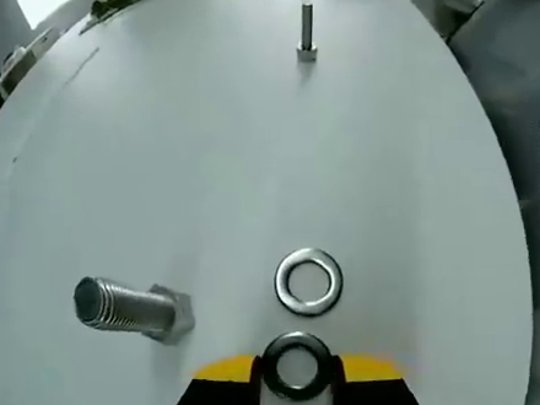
How wide does the hand have to open to take the silver washer (centimeters)? A rough figure will do. Digits only.
Answer:
4
Distance of the silver washer from the lens (centimeters)? A rough figure will do. Digits only.
Answer:
14
